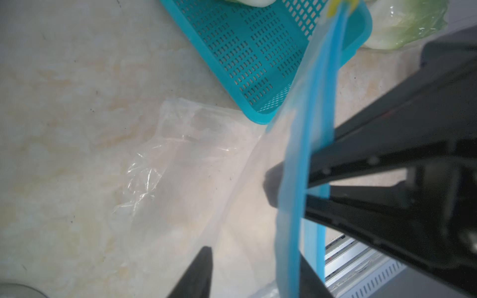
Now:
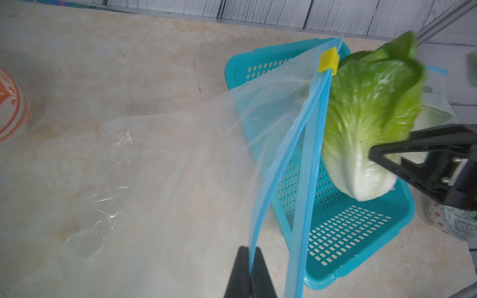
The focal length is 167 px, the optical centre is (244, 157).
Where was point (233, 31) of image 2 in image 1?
out of view
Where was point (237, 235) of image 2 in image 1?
[204, 152]
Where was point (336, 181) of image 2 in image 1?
moved
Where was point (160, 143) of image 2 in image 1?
[91, 77]
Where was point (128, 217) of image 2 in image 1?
[84, 158]
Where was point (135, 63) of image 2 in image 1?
out of view
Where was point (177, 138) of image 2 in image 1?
[109, 67]
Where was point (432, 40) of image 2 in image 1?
out of view
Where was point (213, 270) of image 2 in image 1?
[188, 188]
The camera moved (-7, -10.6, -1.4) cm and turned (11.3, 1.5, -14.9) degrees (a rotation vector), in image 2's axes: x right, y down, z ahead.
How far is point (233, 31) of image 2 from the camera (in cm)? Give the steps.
In image 1: out of view, so can't triangulate
Estimated depth ≈ 39.1 cm
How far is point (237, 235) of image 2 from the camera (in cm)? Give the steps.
In image 1: (204, 152)
Lens distortion: small, but non-square pixels can throw off triangulation
Estimated depth ≈ 31.4 cm
